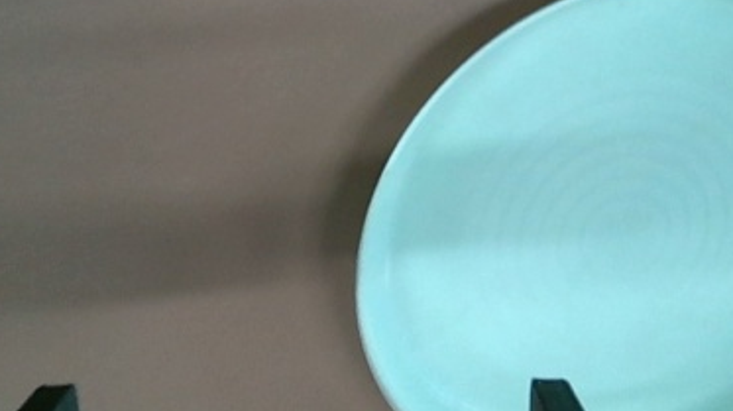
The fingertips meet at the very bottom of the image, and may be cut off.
Reaching the pale green plate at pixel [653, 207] means the fingers travel 4.3 inches to the right, 0.8 inches up and 3.7 inches forward.
